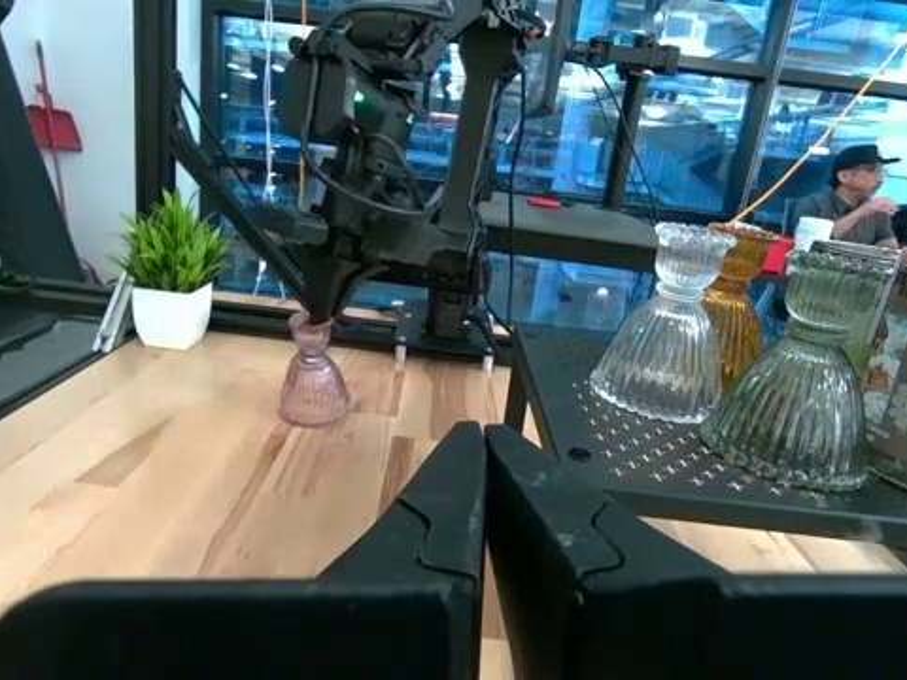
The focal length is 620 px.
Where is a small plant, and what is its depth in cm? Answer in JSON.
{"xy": [171, 263], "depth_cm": 66.1}
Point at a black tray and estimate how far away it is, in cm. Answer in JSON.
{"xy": [641, 456], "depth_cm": 26.1}
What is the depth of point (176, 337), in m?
0.684
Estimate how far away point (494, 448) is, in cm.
9.2
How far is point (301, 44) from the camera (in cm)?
42.8
